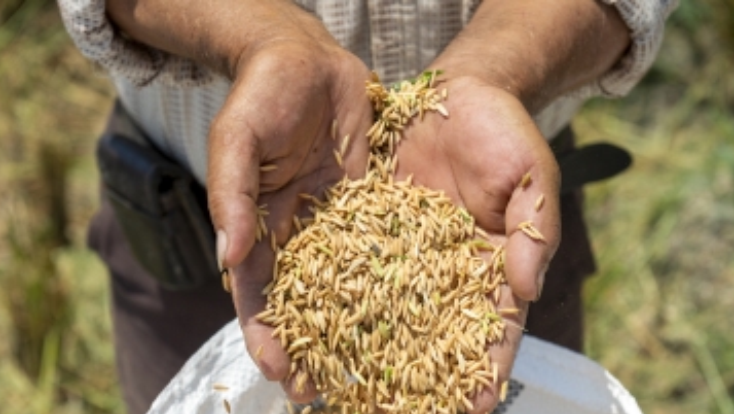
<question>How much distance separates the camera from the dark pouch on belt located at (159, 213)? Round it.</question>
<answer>The depth is 47 in.</answer>
